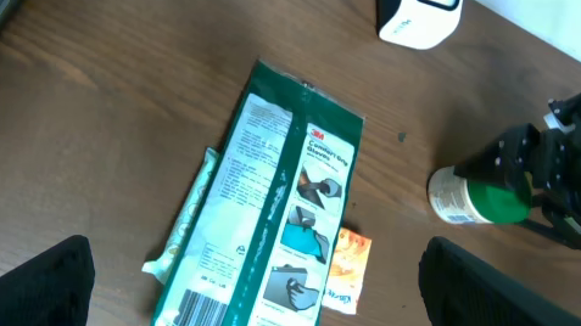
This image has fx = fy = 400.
### What vertical correction in the tool frame aligns the tool tip with the barcode seen at (x=184, y=313)?
(1) down: 0.197 m
(2) up: 0.197 m
(1) down: 0.197 m

### how far forward along the gripper's axis is the green packet seen at (x=269, y=215) relative to the finger tips
(1) 0.122 m
(2) 0.211 m
(2) 0.211 m

### Is the barcode seen at (x=184, y=313) on the left or right of the gripper as seen in the photo?
(1) left
(2) right
(1) left

### With respect to the gripper, is the green packet seen at (x=269, y=215) located on the left or on the right?
(1) right
(2) left
(1) right

